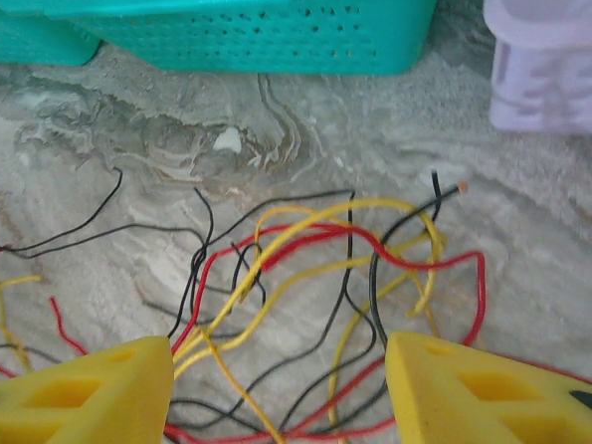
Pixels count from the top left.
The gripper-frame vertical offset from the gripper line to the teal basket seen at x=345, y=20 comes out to 73 mm up.
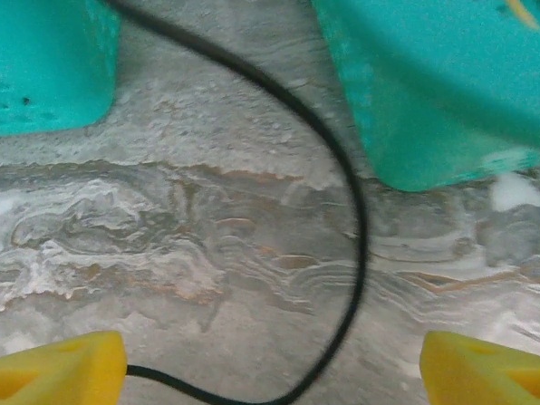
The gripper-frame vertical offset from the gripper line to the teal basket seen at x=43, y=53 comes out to 71 mm up.
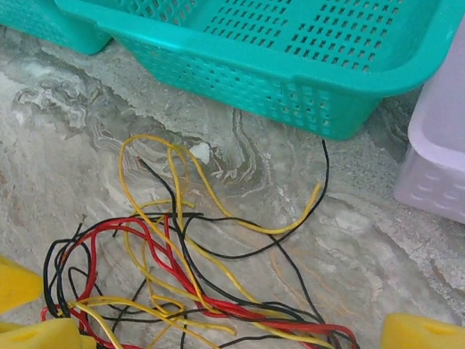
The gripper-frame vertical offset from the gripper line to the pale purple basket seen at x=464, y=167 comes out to 16 mm up.
